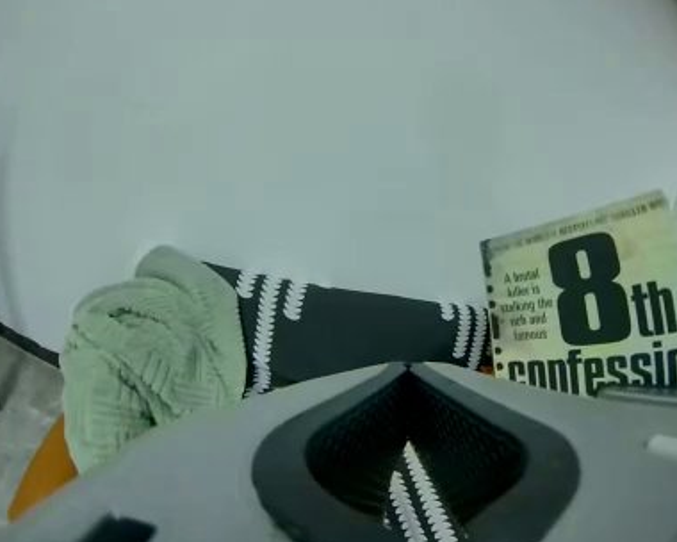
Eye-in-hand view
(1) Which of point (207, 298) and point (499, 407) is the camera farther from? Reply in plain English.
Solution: Depth comparison of point (207, 298) and point (499, 407): the farther is point (207, 298).
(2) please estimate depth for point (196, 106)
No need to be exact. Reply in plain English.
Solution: From where the picture was taken, point (196, 106) is about 61 centimeters away.
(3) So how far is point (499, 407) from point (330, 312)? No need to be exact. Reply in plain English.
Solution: The Euclidean distance from point (499, 407) to point (330, 312) measures 71 centimeters.
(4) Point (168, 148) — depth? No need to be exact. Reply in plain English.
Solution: Point (168, 148) sits 65 centimeters from the camera.
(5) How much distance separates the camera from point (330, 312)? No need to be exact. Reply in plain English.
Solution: Along the camera's viewing axis, point (330, 312) is 76 centimeters out.
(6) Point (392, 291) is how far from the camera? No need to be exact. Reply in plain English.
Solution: The camera is separated from point (392, 291) by 82 centimeters.
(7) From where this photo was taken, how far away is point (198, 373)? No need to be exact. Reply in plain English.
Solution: The camera is separated from point (198, 373) by 50 centimeters.
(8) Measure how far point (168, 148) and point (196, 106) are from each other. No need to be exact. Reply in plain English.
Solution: A straight line from point (168, 148) to point (196, 106) would be 13 centimeters long.
